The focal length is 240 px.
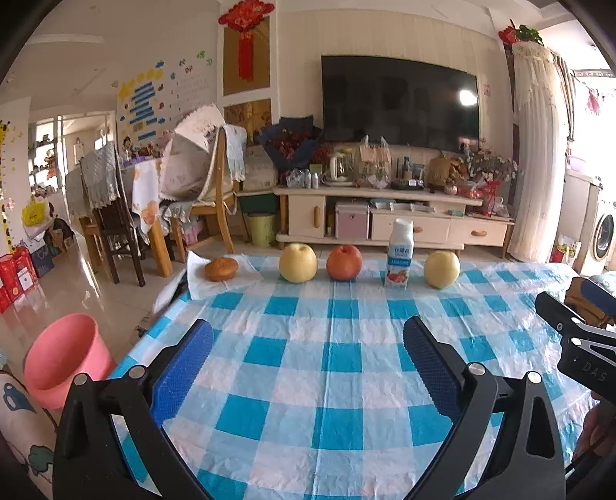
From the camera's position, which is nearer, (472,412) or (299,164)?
(472,412)

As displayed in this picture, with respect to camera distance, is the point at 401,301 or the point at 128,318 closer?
the point at 401,301

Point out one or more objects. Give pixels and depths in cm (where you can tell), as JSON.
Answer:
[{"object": "checked counter", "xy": [339, 358], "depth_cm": 30.6}, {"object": "muffin", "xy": [220, 268], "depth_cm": 48.8}, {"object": "red apple", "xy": [343, 262], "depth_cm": 46.6}, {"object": "pink bin", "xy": [64, 358]}, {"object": "upright milk bottle", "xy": [399, 255], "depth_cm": 42.3}, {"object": "yellow pear", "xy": [297, 262], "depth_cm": 45.9}]

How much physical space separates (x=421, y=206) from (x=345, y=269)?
1214mm

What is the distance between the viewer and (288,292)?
45.6cm

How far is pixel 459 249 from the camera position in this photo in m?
1.46

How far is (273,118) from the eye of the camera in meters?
1.54

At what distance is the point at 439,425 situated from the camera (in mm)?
188

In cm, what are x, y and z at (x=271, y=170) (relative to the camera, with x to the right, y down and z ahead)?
(-26.4, -59.0, 157.5)

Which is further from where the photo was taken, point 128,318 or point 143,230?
point 143,230

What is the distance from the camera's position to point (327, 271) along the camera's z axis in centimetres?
49.2

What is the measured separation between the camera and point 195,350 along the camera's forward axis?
8.8cm

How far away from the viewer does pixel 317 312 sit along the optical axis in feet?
1.31

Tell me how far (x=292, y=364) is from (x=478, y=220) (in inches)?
63.81

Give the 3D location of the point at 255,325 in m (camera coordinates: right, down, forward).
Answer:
(-0.088, 0.115, 0.372)

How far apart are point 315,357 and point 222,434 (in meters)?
0.17

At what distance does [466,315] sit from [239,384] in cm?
39.0

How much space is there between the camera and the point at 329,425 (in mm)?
211
